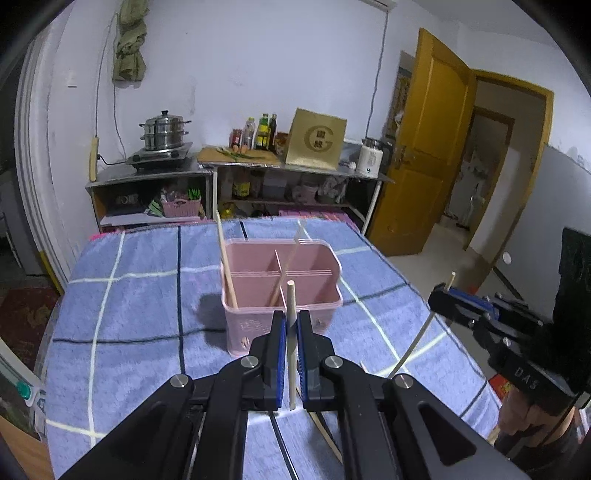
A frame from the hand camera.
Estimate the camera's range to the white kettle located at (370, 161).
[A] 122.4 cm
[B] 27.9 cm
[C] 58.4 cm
[A] 122.4 cm
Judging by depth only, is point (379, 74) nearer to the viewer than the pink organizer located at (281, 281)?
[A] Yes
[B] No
[B] No
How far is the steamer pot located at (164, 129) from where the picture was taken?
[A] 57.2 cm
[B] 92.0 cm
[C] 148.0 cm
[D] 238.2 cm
[B] 92.0 cm
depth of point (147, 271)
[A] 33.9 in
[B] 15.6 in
[B] 15.6 in
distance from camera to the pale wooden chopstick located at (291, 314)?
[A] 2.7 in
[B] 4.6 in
[B] 4.6 in
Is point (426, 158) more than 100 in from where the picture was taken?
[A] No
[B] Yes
[A] No
